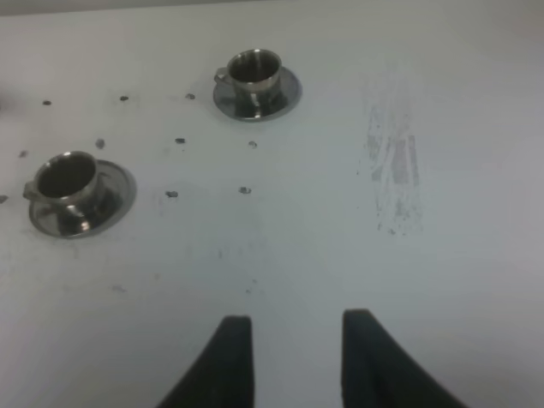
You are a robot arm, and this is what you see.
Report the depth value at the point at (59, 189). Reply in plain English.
The point at (59, 189) has a depth from the camera of 47.4 cm.

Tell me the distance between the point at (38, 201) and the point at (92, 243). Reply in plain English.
The estimated distance from the point at (92, 243) to the point at (38, 201) is 6.0 cm.

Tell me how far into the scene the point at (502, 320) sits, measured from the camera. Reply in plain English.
The z-distance from the camera to the point at (502, 320) is 38.1 cm.

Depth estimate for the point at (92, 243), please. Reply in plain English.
Looking through the camera, the point at (92, 243) is about 46.6 cm away.

